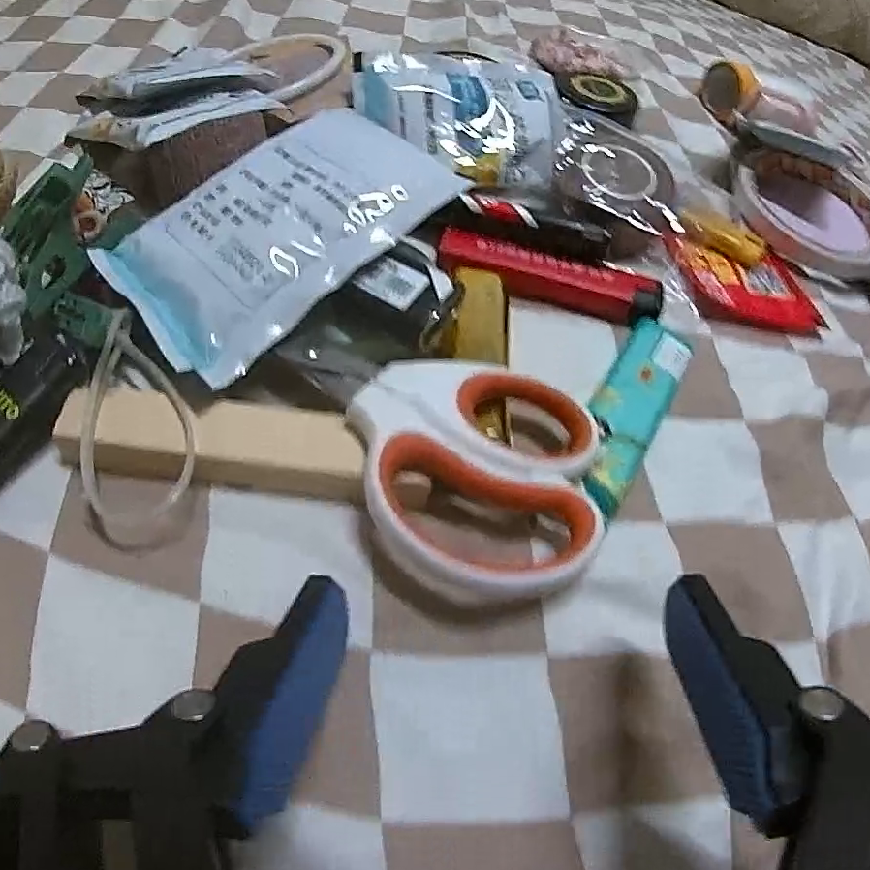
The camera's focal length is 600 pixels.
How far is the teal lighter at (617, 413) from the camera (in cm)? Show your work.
Physical size ≈ 2.2 cm
Endpoints: (590, 400), (657, 432)
Apparent size = √((657 − 590)² + (432 − 400)²) = 74 px
Distance = focal length × physical size / apparent size = 600 × 2.2 / 74 = 17.8 cm
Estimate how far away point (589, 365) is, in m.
0.19
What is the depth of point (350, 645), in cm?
12.1
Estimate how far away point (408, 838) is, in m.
0.10
